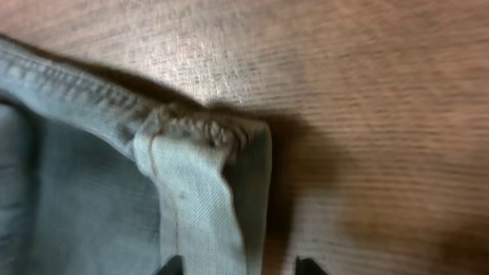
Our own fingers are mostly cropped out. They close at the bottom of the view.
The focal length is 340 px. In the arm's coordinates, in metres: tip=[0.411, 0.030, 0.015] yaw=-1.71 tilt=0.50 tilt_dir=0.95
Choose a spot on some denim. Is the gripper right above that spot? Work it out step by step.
Denim: pixel (83, 180)
Where the gripper would land: (279, 236)
Gap right in the image ~ -0.092 m
Gap up in the image ~ 0.007 m
Image right, in the arm's axes = (cos(yaw), sin(yaw)) = (cos(-1.71), sin(-1.71)) = (-0.139, -0.990)
Image up, in the arm's axes = (-sin(yaw), cos(yaw)) = (0.990, -0.139)
Move = gap right * image right + gap up * image up = -0.092 * (-0.139, -0.990) + 0.007 * (0.990, -0.139) = (0.020, 0.090) m
Goal = tip + move = (0.411, 0.030) + (0.020, 0.090) = (0.431, 0.120) m
Distance to move = sqrt(0.020**2 + 0.090**2) = 0.092 m
Lined up (within 0.02 m)? 0.092 >= 0.02, so no
